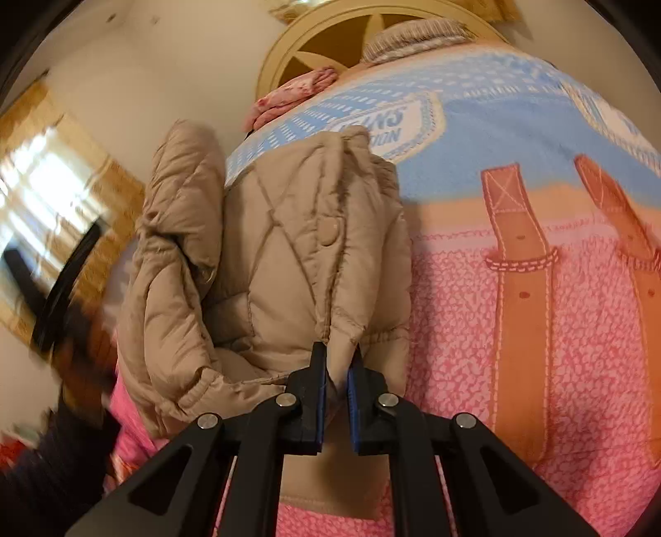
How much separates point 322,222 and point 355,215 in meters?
0.017

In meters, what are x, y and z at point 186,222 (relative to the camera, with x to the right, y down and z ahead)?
(-0.092, -0.040, 0.137)

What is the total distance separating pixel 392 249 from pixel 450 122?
318mm

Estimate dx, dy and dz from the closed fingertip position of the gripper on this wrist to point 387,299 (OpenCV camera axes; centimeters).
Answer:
(2.8, -2.9, 0.7)

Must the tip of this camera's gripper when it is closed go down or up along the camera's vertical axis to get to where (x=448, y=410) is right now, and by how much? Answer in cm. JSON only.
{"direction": "down", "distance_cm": 4.0}

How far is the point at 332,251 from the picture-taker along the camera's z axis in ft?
0.394

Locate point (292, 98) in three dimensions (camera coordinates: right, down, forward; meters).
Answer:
(-0.218, -0.999, 1.079)

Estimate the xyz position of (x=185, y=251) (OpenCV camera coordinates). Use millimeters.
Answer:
(-93, -21, 140)

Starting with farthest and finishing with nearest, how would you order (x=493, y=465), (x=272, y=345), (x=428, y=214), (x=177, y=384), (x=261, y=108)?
(x=261, y=108) → (x=428, y=214) → (x=272, y=345) → (x=177, y=384) → (x=493, y=465)

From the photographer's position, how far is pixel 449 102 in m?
0.336

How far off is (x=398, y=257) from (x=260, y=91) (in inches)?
83.10

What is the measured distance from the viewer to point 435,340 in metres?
0.162

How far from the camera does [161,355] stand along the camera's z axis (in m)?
0.107

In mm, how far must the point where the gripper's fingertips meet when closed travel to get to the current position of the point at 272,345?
34

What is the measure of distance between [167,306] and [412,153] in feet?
1.117

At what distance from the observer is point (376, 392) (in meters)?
0.083

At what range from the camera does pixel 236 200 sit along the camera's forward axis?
16.7 cm

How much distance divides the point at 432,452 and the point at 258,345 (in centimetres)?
11.0

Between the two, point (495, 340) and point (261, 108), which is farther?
point (261, 108)

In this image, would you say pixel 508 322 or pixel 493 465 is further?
pixel 508 322

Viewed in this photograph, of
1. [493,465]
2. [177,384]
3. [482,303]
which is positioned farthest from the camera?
[482,303]

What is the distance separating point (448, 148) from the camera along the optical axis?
10.89 inches

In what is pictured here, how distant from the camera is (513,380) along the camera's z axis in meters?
0.117

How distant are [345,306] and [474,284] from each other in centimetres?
11.3

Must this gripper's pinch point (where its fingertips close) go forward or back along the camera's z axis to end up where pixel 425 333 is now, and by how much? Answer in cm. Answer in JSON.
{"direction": "forward", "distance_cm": 4.0}

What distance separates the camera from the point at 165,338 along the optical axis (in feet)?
0.368
